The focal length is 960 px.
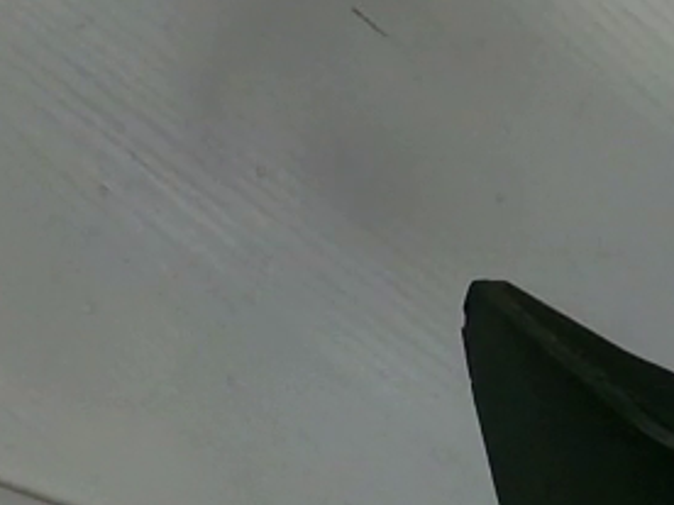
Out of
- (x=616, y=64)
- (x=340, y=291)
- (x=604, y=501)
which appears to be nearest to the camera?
(x=604, y=501)

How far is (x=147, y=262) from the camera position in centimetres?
24.0

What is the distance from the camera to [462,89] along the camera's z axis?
0.22m

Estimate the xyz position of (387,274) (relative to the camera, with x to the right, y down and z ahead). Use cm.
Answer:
(1.2, 0.5, 23.9)

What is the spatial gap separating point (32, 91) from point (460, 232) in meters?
0.11

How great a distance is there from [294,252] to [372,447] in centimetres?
5.7

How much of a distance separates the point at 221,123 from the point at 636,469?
15.1 cm

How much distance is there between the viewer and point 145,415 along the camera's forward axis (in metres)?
0.26

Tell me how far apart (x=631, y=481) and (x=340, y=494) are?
0.568 ft

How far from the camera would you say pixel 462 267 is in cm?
23.8

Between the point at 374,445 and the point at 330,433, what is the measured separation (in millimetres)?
12

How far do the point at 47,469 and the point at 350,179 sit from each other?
118 millimetres

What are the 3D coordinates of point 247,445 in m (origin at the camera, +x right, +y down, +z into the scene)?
(-0.024, 0.050, 0.257)

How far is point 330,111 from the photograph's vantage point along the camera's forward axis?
22.5 centimetres

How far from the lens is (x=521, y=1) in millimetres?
214

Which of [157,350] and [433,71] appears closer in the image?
[433,71]

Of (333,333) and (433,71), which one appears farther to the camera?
(333,333)

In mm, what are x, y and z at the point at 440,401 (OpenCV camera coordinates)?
(25, 37, 251)

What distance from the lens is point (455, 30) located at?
0.713ft

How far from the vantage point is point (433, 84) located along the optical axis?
22.2 cm

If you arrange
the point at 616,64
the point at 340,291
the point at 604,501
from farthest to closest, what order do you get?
the point at 340,291 > the point at 616,64 > the point at 604,501

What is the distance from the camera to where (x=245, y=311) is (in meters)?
0.24

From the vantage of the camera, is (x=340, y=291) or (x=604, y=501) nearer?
(x=604, y=501)
